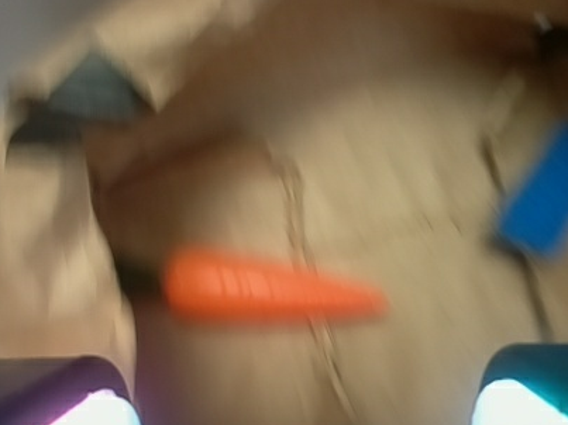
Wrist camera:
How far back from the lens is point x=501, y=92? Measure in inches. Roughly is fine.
roughly 9 in
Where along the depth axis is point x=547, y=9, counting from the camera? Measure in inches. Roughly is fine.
roughly 7 in
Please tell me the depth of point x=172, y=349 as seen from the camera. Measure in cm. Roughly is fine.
roughly 21 cm
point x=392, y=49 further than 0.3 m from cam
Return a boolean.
false
